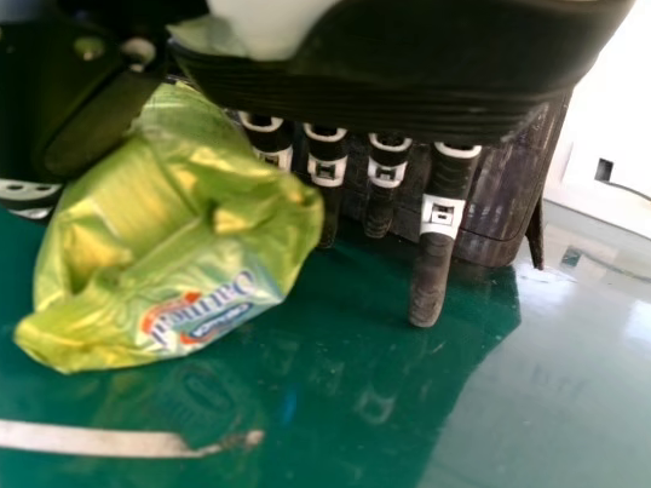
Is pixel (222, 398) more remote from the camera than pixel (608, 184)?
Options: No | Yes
No
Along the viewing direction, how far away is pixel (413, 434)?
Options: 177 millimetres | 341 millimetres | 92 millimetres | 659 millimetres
92 millimetres
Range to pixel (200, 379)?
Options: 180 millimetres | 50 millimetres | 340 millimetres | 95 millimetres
95 millimetres
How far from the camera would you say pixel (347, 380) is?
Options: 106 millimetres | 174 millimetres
106 millimetres
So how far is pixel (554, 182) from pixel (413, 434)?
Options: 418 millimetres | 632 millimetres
632 millimetres
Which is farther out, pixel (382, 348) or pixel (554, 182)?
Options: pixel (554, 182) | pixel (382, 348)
pixel (554, 182)
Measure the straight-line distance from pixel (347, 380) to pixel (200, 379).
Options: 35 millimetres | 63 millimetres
35 millimetres
